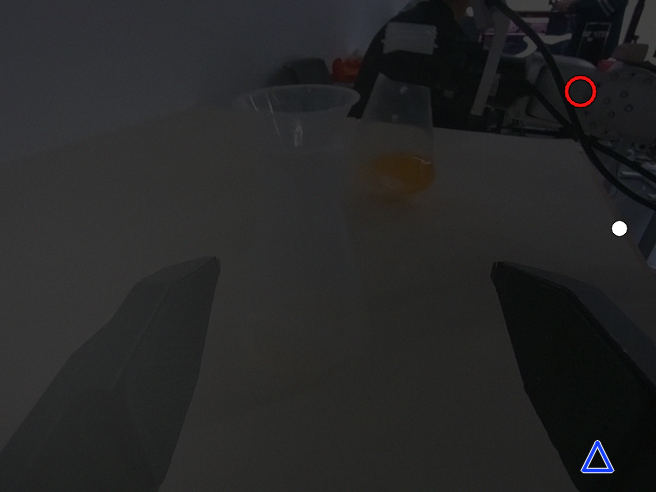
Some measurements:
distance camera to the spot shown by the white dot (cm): 40.4
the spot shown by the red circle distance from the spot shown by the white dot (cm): 17.1
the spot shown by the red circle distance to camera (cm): 31.1
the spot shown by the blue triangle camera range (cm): 6.4
